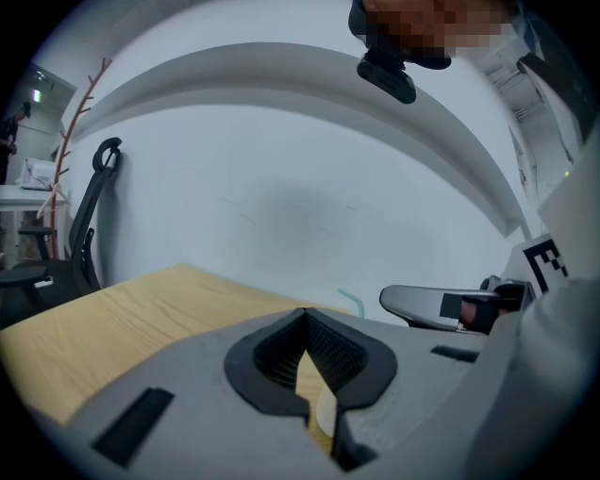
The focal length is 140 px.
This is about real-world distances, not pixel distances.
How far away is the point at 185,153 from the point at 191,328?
0.558m

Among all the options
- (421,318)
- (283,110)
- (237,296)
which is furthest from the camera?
(283,110)

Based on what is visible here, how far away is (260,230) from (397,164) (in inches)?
20.58

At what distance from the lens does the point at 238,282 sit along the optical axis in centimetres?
42.9

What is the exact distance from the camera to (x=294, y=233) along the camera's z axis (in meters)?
0.424

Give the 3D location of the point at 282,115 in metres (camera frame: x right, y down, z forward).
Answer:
(-0.060, -0.419, 0.385)

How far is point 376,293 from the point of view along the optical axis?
450mm

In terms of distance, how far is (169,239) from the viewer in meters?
0.414

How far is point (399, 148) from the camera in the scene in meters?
0.404

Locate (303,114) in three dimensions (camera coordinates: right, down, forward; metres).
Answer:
(0.010, -0.423, 0.386)

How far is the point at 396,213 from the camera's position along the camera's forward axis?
16.79 inches

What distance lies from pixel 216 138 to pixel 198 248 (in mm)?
385

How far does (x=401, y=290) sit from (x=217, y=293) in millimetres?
387

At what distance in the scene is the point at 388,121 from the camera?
1.280 feet

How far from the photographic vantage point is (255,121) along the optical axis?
15.16 inches

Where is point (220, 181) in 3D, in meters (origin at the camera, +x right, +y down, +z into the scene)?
(-0.255, -0.187, 0.403)

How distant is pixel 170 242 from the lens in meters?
0.416

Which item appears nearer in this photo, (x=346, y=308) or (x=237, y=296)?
(x=237, y=296)

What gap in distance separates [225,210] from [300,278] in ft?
1.039

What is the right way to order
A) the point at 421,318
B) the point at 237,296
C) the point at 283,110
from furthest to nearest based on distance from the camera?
the point at 283,110, the point at 237,296, the point at 421,318

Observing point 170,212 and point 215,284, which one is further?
point 170,212

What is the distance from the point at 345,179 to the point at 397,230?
0.250 metres
